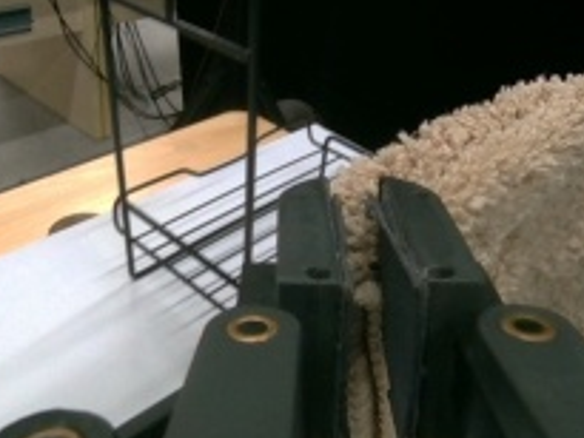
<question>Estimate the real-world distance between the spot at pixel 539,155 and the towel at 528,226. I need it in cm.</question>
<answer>About 1.6 centimetres.</answer>
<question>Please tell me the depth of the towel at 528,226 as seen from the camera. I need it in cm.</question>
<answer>Roughly 12.8 centimetres.</answer>
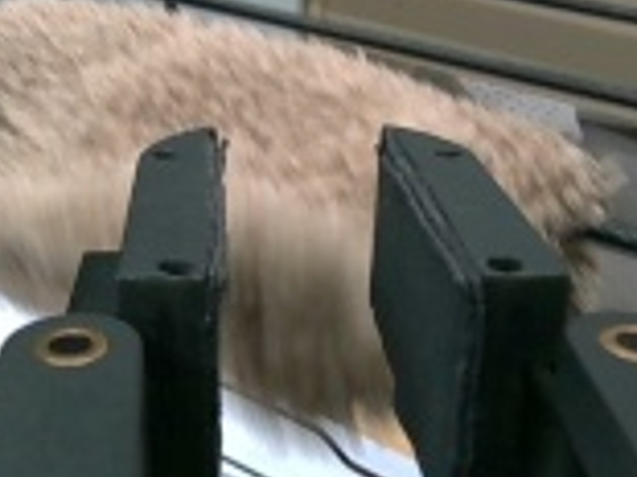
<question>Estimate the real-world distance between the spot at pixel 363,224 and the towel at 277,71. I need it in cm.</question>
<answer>About 5.0 centimetres.</answer>
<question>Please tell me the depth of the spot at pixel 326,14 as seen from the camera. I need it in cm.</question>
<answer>Roughly 156.1 centimetres.</answer>
